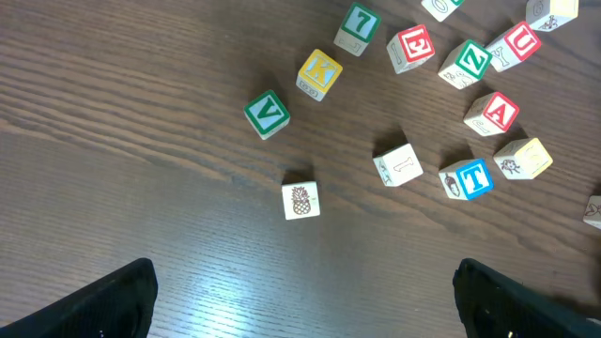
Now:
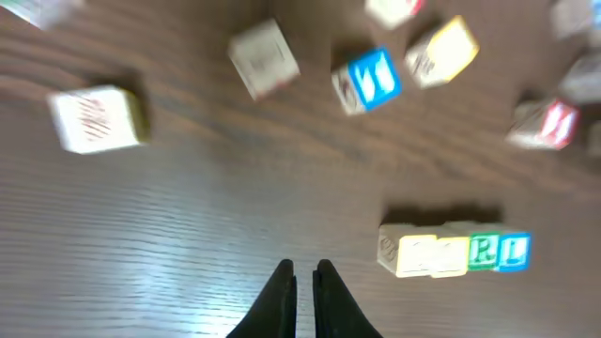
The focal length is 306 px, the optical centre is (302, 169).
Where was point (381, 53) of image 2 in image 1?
[479, 162]
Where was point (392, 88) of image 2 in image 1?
[487, 185]
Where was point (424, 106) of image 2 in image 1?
[509, 194]
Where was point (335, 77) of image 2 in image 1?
[443, 174]
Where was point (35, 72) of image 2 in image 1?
[259, 167]
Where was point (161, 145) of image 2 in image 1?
[324, 214]
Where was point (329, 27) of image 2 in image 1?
[438, 138]
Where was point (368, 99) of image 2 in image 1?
[469, 191]
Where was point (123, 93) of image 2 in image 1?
[317, 185]
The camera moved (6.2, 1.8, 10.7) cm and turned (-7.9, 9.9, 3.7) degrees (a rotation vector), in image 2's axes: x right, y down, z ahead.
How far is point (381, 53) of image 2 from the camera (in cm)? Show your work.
Match in image 1: (479, 162)
Lens distortion: small
Corrected for the turn = (479, 162) rotated by (7.9, -9.9, -3.7) degrees = (414, 112)
Disparity in y = 112 - 53 = 59 px
Pixels from centre = 112 - 169 = -57 px
Depth = (focal length * move down - pixels from centre * move ahead) / disparity = (306 * 1.8 - (-57) * 10.7) / 59 = (550.8 - (-609.9)) / 59 = 1160.7 / 59 = 19.7 cm
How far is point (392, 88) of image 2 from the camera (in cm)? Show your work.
Match in image 1: (487, 185)
Lens distortion: small
Corrected for the turn = (487, 185) rotated by (7.9, -9.9, -3.7) degrees = (421, 134)
Disparity in y = 134 - 88 = 46 px
Pixels from centre = 134 - 169 = -35 px
Depth = (focal length * move down - pixels from centre * move ahead) / disparity = (306 * 1.8 - (-35) * 10.7) / 46 = (550.8 - (-374.5)) / 46 = 925.3 / 46 = 20.1 cm
